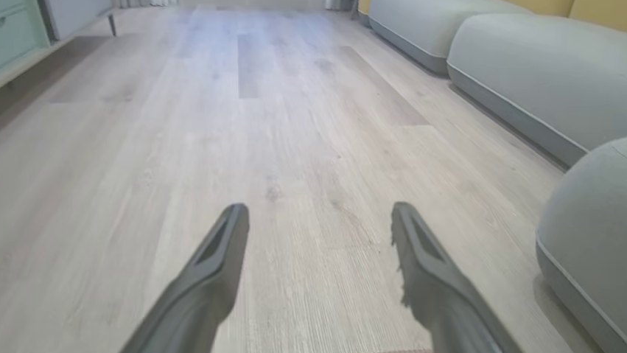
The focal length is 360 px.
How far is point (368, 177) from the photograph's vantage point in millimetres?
1074

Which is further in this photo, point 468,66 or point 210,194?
point 468,66

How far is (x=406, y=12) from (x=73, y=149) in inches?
73.65

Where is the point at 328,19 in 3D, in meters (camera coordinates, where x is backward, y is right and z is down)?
(-3.188, 0.128, -1.406)

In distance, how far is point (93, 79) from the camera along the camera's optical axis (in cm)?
167.7

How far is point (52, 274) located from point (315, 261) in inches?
21.08

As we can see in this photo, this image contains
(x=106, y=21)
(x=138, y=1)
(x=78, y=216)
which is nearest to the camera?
(x=78, y=216)

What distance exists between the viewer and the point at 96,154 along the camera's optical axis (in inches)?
44.67

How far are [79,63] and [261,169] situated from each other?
4.632 feet

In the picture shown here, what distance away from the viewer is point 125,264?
769mm

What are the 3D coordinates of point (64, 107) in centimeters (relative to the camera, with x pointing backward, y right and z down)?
(-141.3, -96.5, -26.9)

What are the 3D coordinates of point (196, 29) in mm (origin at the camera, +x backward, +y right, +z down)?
(-2639, -857, -1078)

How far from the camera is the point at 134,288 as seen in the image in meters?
0.719

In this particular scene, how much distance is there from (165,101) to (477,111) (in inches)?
51.98

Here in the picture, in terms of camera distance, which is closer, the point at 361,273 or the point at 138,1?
the point at 361,273

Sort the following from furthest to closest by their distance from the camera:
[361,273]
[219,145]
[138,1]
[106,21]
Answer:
1. [138,1]
2. [106,21]
3. [219,145]
4. [361,273]

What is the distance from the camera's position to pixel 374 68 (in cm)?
199.5

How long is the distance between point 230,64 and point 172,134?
83.6 centimetres

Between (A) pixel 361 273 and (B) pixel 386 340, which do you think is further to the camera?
(A) pixel 361 273

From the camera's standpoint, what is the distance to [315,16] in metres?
3.290

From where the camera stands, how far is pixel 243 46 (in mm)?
2282

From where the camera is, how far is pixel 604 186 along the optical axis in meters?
0.545

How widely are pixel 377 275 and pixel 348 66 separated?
151.7cm
